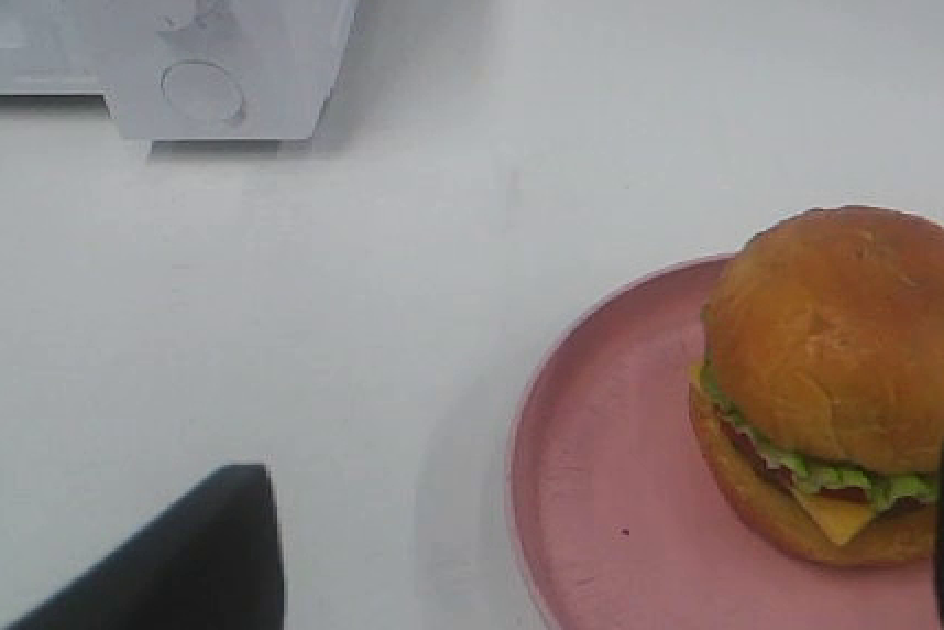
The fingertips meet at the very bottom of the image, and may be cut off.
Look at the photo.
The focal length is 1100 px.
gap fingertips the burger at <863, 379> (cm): 23.0
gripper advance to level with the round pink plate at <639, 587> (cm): 21.6
